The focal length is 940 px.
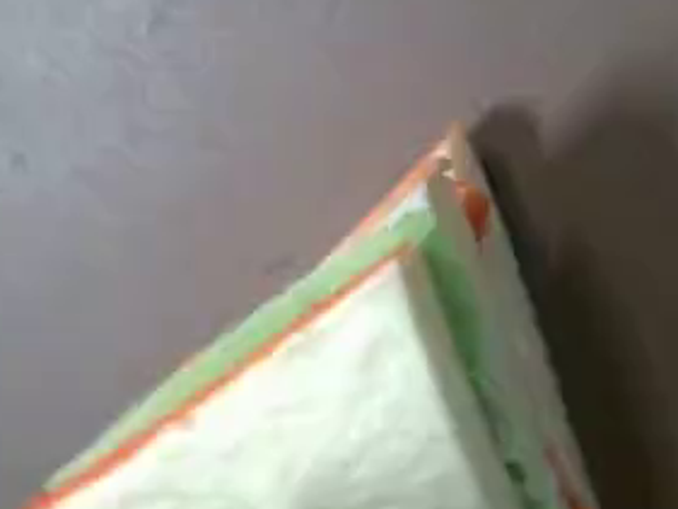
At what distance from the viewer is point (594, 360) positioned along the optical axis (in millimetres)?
174

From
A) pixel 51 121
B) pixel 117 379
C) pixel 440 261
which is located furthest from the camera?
pixel 117 379

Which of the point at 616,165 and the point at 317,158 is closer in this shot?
the point at 616,165

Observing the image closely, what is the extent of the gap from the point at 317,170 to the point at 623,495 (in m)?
0.09

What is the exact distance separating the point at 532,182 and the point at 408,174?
23mm

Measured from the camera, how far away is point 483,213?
0.16 meters

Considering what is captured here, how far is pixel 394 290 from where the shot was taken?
0.423 feet

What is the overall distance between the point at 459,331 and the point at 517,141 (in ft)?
0.14

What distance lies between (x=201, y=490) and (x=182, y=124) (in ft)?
0.25

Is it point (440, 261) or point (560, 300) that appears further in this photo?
point (560, 300)

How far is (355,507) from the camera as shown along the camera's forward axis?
0.15m

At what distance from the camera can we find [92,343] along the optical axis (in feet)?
0.76

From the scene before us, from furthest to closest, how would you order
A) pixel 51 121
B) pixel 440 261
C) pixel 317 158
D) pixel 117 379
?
1. pixel 117 379
2. pixel 51 121
3. pixel 317 158
4. pixel 440 261

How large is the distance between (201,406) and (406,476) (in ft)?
0.11

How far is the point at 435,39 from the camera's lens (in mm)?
162

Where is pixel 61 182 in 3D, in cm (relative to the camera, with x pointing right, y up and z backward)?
(-6.2, 1.6, -21.4)

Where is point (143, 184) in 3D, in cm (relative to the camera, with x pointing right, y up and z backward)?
(-4.2, 1.5, -20.4)

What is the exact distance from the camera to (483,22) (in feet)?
0.52

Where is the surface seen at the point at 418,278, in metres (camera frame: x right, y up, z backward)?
(0.011, -0.003, -0.130)

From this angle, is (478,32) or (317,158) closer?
(478,32)

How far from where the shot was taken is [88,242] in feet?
0.72

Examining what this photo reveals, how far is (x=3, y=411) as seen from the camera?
259mm

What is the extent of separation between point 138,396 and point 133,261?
39 millimetres
